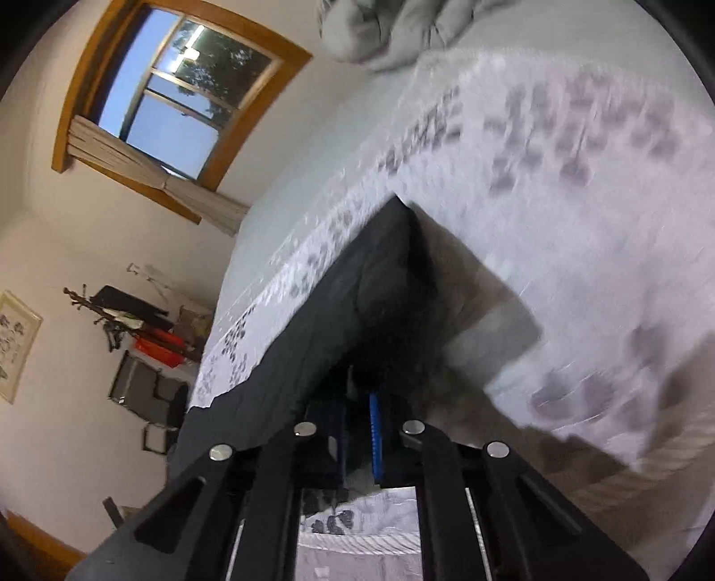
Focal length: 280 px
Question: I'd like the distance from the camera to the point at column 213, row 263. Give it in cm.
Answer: 254.1

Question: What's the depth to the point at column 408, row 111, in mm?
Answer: 400

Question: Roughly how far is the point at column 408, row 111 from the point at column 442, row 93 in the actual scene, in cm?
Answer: 9.0

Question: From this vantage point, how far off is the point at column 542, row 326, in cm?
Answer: 12.0

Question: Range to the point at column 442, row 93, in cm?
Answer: 32.2

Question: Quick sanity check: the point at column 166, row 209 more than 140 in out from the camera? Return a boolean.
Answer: false

